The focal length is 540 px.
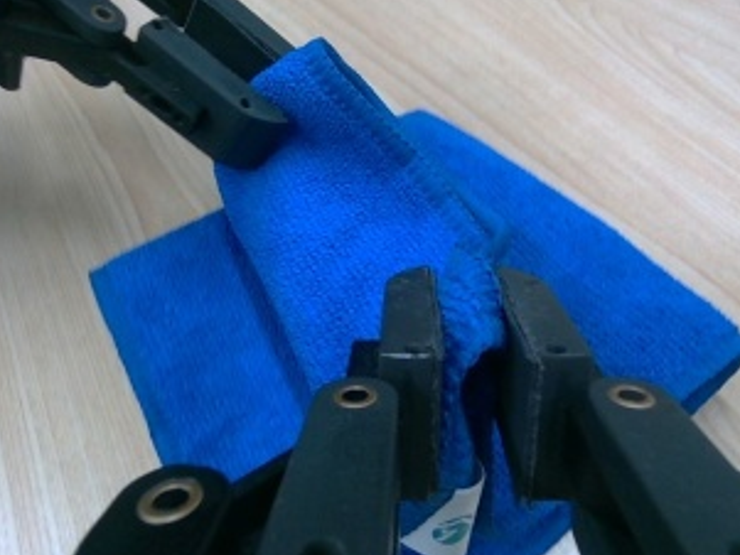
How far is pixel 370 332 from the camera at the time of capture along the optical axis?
0.356 feet

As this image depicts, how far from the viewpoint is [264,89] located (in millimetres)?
144

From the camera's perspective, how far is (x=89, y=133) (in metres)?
0.265

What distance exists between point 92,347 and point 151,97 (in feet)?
0.309

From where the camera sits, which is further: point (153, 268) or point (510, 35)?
point (510, 35)

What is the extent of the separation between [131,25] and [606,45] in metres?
0.270

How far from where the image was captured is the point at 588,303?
14.2cm

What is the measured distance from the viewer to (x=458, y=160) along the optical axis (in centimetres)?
18.8

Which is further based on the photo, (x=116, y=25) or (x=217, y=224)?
(x=217, y=224)

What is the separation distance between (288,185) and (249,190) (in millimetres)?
12

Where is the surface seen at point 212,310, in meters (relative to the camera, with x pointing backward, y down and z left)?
(-0.174, 0.011, 0.049)

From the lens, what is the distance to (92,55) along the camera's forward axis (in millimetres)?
135

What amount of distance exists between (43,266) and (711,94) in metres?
0.283

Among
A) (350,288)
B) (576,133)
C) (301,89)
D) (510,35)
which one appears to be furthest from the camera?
(510,35)

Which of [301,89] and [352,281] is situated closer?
[352,281]

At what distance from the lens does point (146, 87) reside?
0.137m

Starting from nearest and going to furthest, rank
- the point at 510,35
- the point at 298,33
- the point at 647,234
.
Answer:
the point at 647,234 < the point at 510,35 < the point at 298,33

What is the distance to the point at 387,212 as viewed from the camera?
0.128 metres

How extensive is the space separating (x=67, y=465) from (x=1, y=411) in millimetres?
34

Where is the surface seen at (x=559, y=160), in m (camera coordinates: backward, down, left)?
(-0.208, -0.047, -0.076)

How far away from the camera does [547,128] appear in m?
0.220

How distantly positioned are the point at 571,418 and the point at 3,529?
0.537 ft

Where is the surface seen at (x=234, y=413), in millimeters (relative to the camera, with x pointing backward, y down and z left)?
(-154, 38, 38)
